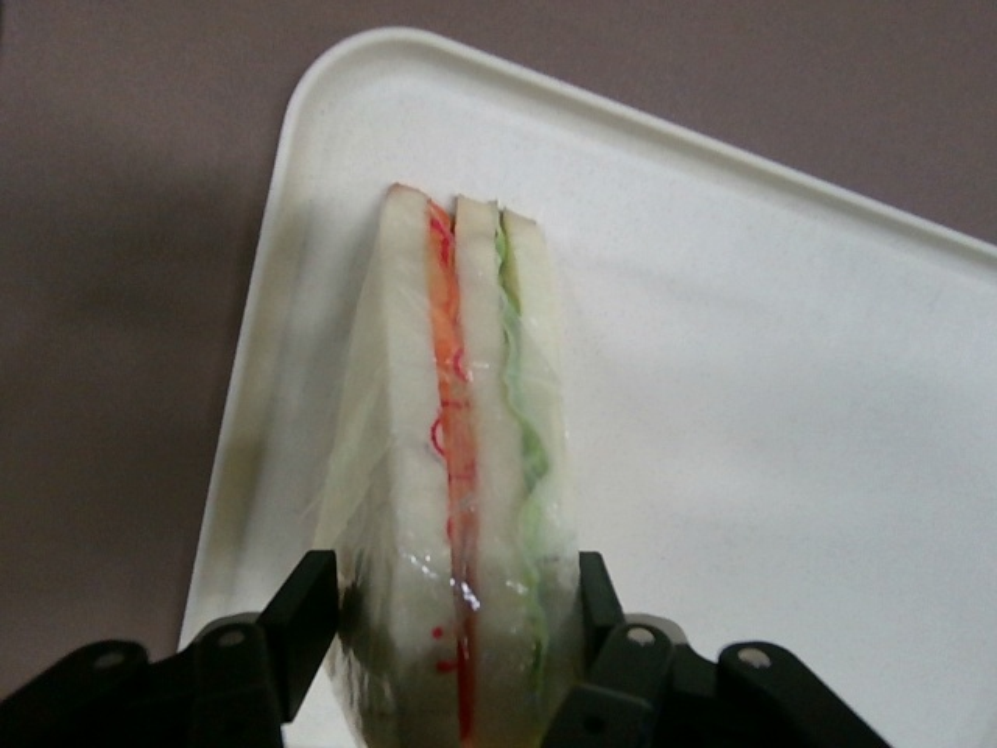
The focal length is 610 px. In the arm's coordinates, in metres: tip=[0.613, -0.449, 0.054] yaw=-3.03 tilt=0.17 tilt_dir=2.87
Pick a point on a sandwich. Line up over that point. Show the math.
Sandwich: pixel (447, 529)
Going straight down, the gripper lands at: (458, 575)
Offset right in the picture ~ -0.005 m
Offset up in the picture ~ 0.030 m
Picture right, in the arm's axes = (cos(yaw), sin(yaw)) = (cos(-3.03), sin(-3.03)) = (-0.994, -0.111)
Picture up, in the arm's axes = (-sin(yaw), cos(yaw)) = (0.111, -0.994)
Move = offset right * picture right + offset up * picture up = -0.005 * (-0.994, -0.111) + 0.030 * (0.111, -0.994) = (0.008, -0.029) m
Target = tip + move = (0.613, -0.449) + (0.008, -0.029) = (0.621, -0.478) m
Length of the move = sqrt(0.008**2 + (-0.029)**2) = 0.030 m
Lined up already (within 0.02 m)? 0.030 >= 0.02, so no
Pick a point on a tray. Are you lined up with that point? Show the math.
Tray: pixel (781, 393)
Going straight down, the gripper lands at: (458, 575)
Offset right in the picture ~ 0.126 m
Offset up in the picture ~ 0.032 m
Picture right, in the arm's axes = (cos(yaw), sin(yaw)) = (cos(-3.03), sin(-3.03)) = (-0.994, -0.111)
Picture up, in the arm's axes = (-sin(yaw), cos(yaw)) = (0.111, -0.994)
Move = offset right * picture right + offset up * picture up = 0.126 * (-0.994, -0.111) + 0.032 * (0.111, -0.994) = (-0.122, -0.046) m
Target = tip + move = (0.613, -0.449) + (-0.122, -0.046) = (0.491, -0.495) m
Length of the move = sqrt((-0.122)**2 + (-0.046)**2) = 0.130 m
Lined up (within 0.02 m)? 0.130 >= 0.02, so no
